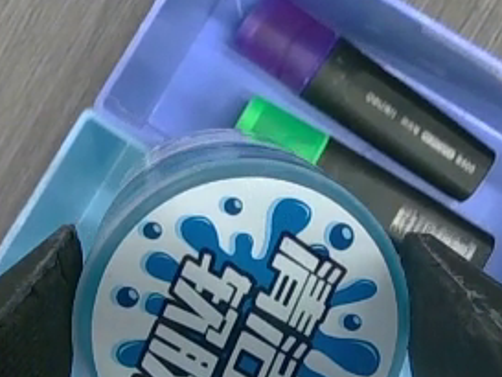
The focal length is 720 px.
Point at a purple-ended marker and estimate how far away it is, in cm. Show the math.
Location: (280, 35)
Endpoints: (249, 14), (479, 182)
Apparent size = √((479 - 249)² + (182 - 14)²) = 285 px
Physical size ≈ 10.5 cm
Distance from the camera = focal length · physical size / apparent size = 720 · 10.5 / 285 = 26.5 cm
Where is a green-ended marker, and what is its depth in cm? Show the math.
Location: (403, 206)
Endpoints: (241, 113), (484, 262)
Apparent size = √((484 - 241)² + (262 - 113)²) = 285 px
Physical size ≈ 10.4 cm
Distance from the camera = focal length · physical size / apparent size = 720 · 10.4 / 285 = 26.3 cm
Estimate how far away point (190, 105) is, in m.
0.280
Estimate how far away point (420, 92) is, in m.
0.274
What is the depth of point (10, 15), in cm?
28.4
